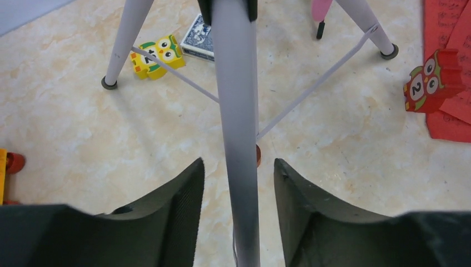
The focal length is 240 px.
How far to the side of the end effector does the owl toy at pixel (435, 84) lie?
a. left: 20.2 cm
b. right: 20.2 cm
b
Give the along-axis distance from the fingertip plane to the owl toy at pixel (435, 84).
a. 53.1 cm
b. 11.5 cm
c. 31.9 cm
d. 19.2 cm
b
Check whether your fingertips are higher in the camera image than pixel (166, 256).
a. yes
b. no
a
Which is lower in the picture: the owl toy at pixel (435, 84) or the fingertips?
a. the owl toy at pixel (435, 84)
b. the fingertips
b
